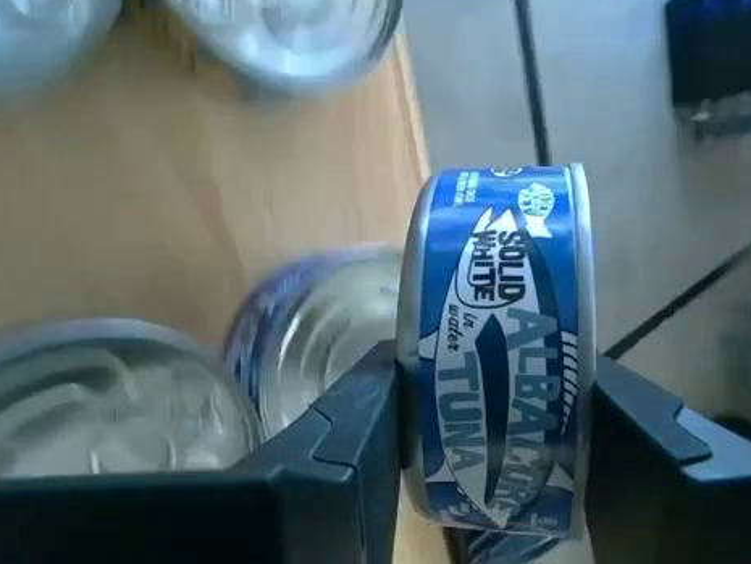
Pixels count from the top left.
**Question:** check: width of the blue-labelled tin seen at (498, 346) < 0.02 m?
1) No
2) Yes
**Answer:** 1

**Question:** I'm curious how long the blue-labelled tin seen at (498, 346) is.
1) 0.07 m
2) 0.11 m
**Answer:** 1

